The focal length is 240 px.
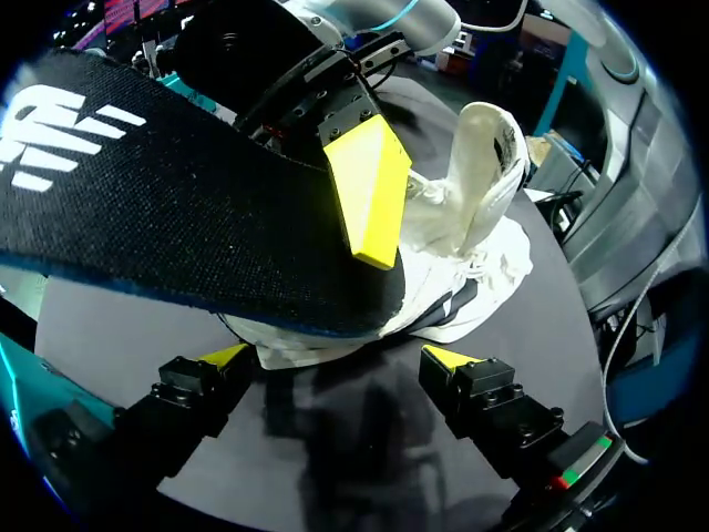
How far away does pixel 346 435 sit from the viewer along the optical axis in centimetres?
14.7

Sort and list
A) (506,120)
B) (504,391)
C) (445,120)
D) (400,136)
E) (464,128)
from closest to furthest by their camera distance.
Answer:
(504,391), (506,120), (464,128), (400,136), (445,120)

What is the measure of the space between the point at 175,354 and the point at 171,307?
0.162 ft

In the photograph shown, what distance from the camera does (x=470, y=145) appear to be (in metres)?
0.118

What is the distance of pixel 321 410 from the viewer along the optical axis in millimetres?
157

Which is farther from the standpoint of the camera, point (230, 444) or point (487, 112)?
point (230, 444)

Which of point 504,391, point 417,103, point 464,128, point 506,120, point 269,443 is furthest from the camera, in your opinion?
point 417,103

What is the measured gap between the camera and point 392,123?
1.282 feet

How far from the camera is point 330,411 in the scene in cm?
15.7

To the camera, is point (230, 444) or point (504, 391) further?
point (230, 444)

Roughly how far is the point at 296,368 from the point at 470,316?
151 millimetres

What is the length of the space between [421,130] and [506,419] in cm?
47.3

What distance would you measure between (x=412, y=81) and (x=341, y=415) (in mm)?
933

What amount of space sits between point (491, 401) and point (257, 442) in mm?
172

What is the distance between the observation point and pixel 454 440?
14.2cm

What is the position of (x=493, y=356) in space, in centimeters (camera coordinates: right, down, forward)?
(14.1, 8.7, 18.1)

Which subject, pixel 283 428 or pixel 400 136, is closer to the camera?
pixel 283 428

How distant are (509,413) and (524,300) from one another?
228mm

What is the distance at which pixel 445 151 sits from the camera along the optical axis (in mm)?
352

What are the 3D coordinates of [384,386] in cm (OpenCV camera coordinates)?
(3.0, 9.7, 16.9)

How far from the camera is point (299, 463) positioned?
13.1 cm

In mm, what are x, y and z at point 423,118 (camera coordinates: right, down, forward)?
(170, -327, 426)

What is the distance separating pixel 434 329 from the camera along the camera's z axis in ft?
0.589
